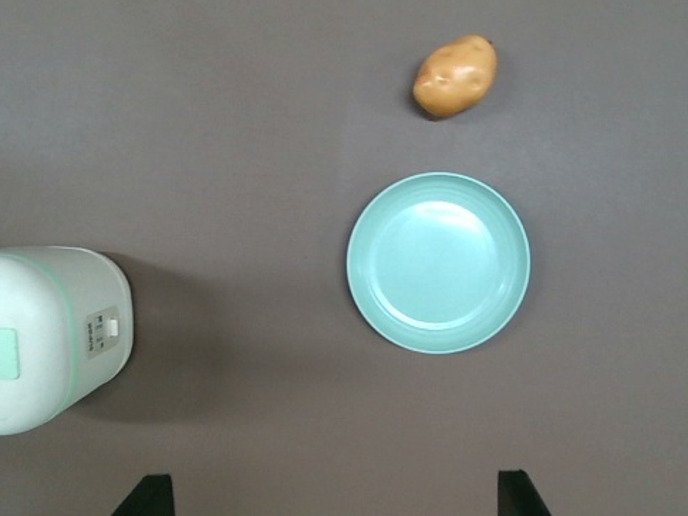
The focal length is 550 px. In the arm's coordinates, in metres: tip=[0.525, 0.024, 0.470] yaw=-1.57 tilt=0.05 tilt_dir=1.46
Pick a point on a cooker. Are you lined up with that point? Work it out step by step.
Cooker: at (16, 341)
Going straight down, the gripper lands at: (388, 275)
Offset right in the image ≈ -0.307 m
Offset up in the image ≈ -0.031 m
Image right, in the arm's axes = (cos(yaw), sin(yaw)) = (cos(-1.57), sin(-1.57)) = (0.001, -1.000)
Image up, in the arm's axes = (-sin(yaw), cos(yaw)) = (1.000, 0.001)
Move = offset right × image right + offset up × image up = -0.307 × (0.001, -1.000) + (-0.031) × (1.000, 0.001) = (-0.031, 0.307) m
New position = tip + move = (0.525, 0.024) + (-0.031, 0.307) = (0.494, 0.331) m
Length of the move = √((-0.031)² + 0.307²) = 0.309 m
Lined up (within 0.02 m)? 0.309 ≥ 0.02, so no
